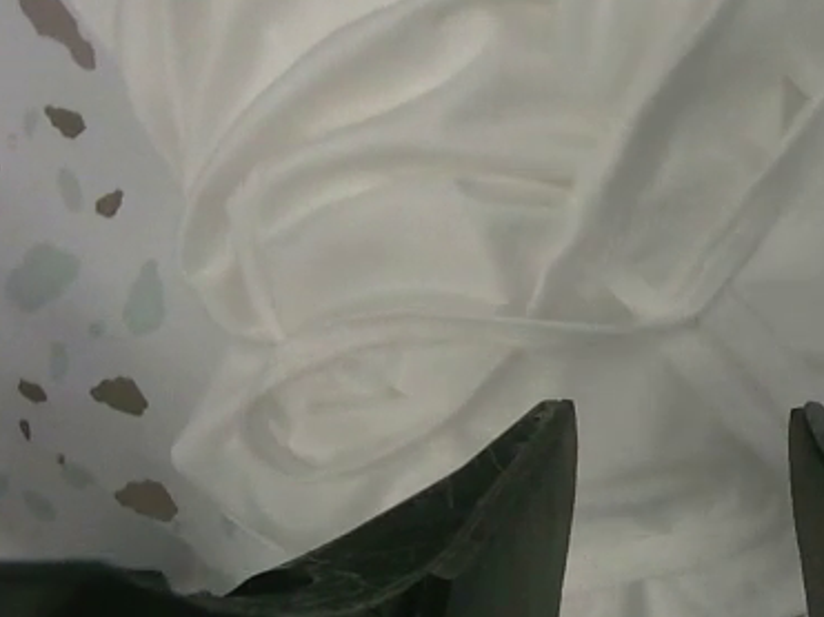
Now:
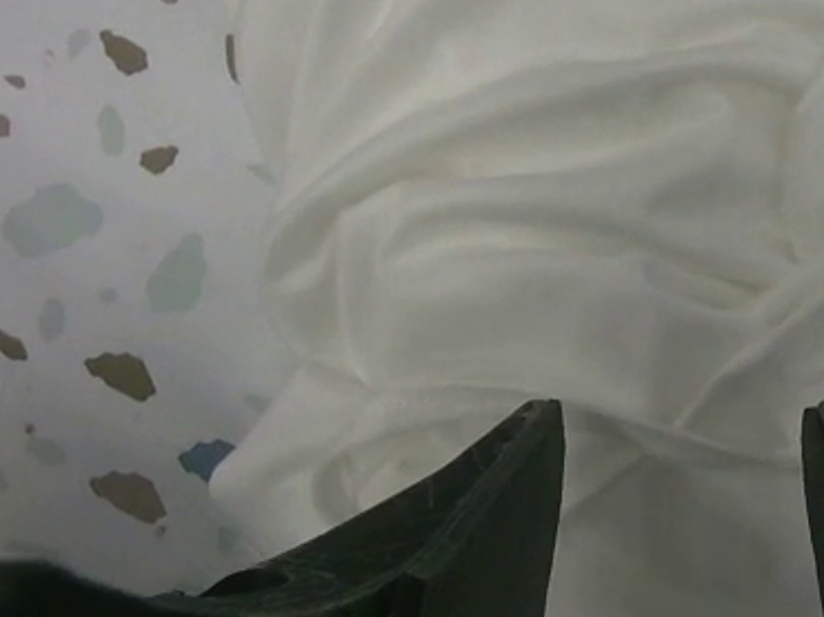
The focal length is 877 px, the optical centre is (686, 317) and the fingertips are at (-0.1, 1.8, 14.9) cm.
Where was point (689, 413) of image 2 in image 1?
[535, 302]
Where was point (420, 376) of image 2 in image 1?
[313, 324]
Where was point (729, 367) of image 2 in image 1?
[557, 254]
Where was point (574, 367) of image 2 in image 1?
[432, 284]
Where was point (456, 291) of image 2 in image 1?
[319, 238]
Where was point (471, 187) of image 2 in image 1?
[314, 147]
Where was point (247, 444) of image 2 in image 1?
[196, 415]
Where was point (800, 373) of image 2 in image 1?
[623, 248]
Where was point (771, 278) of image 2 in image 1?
[576, 168]
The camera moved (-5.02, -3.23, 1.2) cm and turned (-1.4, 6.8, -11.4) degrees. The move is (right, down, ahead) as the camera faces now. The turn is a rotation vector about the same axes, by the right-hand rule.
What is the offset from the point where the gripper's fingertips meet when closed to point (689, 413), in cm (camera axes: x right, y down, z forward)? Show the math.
Same point in image 1: (535, 302)
Lens distortion: small
Without the rotation = (535, 302) rotated by (1.4, -6.8, 11.4) degrees = (434, 239)
Disparity in x = 434 - 689 = -255 px
Pixels from centre = 434 - 686 = -252 px
Depth = (focal length × move right - pixels from centre × move ahead) / disparity = (877 × (-5.02) - (-252) × 1.2) / (-255) = (-4402.54 - (-302.4)) / (-255) = -4100.14 / (-255) = 16.1 cm
Right of the camera = (x - centre x) × depth / focal length = (689 - 686) × 16.1 / 877 = 0.1 cm
Down from the camera = (y - centre y) × depth / focal length = (413 - 317) × 16.1 / 877 = 1.8 cm
From the fingertips = (right, down, depth) - fingertips = (0.1, 1.8, 16.1) - (-0.1, 1.8, 14.9) = (0.2, 0.0, 1.2) cm
Is that point where the fingertips would close? maybe
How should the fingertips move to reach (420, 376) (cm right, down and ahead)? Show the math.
Same point in image 1: (313, 324)
Lens distortion: small
Without the rotation = (313, 324) rotated by (1.4, -6.8, 11.4) degrees = (192, 213)
Disparity in x = 192 - 420 = -228 px
Pixels from centre = 192 - 686 = -494 px
Depth = (focal length × move right - pixels from centre × move ahead) / disparity = (877 × (-5.02) - (-494) × 1.2) / (-228) = (-4402.54 - (-592.8)) / (-228) = -3809.74 / (-228) = 16.7 cm
Right of the camera = (x - centre x) × depth / focal length = (420 - 686) × 16.7 / 877 = -5.1 cm
Down from the camera = (y - centre y) × depth / focal length = (376 - 317) × 16.7 / 877 = 1.1 cm
From the fingertips = (right, down, depth) - fingertips = (-5.1, 1.1, 16.7) - (-0.1, 1.8, 14.9) = (-5.0, -0.7, 1.8) cm
Is that point where the fingertips would close? no
